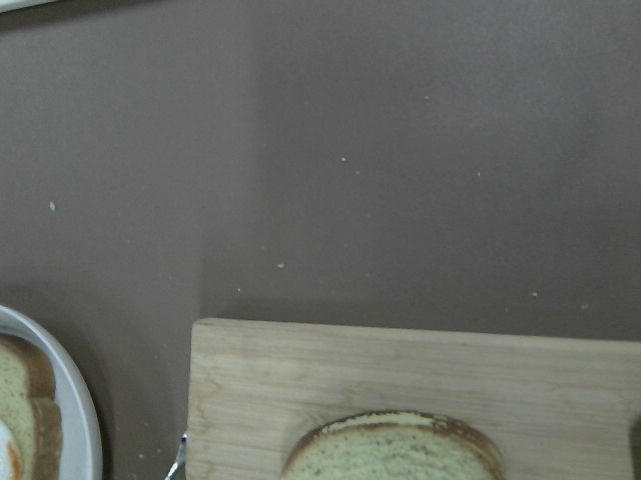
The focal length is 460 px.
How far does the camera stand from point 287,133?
0.889ft

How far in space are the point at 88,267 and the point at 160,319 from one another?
6.3cm

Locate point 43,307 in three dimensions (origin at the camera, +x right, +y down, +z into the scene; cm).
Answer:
(-18.4, 4.6, 30.6)

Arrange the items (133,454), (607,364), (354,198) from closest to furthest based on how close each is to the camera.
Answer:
1. (607,364)
2. (354,198)
3. (133,454)

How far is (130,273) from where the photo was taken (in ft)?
0.953

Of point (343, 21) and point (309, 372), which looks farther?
point (343, 21)

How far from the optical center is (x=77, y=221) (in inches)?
11.99

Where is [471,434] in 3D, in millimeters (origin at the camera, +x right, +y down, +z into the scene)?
(65, 86, 203)

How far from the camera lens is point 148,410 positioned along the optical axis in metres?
0.279

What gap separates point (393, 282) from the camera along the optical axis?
24.7cm

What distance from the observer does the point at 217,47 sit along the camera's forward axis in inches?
11.35

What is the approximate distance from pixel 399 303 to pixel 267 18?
187 mm

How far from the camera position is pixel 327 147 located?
0.264m

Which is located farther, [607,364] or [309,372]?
[309,372]

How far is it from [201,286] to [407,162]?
140 millimetres

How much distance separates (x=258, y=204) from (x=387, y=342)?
108 mm

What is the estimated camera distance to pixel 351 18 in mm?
267

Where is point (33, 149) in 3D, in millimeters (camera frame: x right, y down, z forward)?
(-199, -62, 319)

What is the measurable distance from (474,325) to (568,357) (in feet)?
0.144

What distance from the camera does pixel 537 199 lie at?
0.232 m

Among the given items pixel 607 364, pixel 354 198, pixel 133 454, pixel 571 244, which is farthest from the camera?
pixel 133 454

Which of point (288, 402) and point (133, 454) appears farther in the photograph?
point (133, 454)

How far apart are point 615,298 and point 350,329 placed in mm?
127
